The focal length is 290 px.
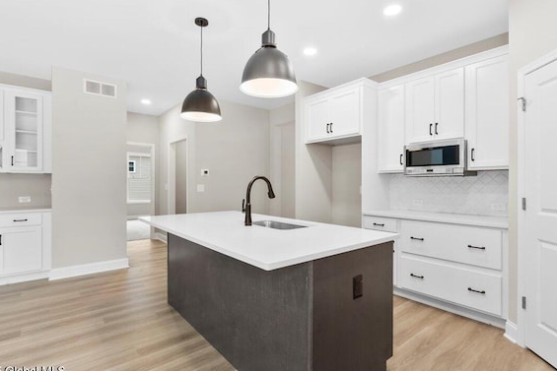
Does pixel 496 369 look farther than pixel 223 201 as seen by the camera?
No

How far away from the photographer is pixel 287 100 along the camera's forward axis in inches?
211

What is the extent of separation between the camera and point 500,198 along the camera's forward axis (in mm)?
2921

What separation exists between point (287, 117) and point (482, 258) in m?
3.88

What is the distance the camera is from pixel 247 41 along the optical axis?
310cm

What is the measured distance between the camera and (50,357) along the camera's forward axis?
2.11 meters

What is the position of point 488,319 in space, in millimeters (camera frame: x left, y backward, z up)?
(-1854, -2594, -1182)

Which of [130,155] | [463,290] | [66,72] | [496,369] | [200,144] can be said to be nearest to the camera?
[496,369]

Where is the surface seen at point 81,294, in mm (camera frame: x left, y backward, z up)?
(2196, -3292, -1217)

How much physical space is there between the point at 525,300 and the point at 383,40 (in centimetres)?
266

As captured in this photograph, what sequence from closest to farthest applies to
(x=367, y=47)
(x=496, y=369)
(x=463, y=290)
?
(x=496, y=369)
(x=463, y=290)
(x=367, y=47)

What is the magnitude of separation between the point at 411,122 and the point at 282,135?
116 inches

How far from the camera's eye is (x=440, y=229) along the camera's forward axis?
2.85 m

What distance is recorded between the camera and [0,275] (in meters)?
3.60

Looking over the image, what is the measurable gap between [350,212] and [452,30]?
2596 mm

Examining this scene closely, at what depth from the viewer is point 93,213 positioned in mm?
4073

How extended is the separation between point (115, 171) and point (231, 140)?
201cm

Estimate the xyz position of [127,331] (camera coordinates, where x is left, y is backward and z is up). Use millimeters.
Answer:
(1264, -2482, -1222)

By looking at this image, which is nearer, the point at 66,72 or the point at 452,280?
the point at 452,280

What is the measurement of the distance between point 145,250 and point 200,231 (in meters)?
4.02

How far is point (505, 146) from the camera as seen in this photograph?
263 cm

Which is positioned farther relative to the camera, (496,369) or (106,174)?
(106,174)

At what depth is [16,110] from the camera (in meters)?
3.83
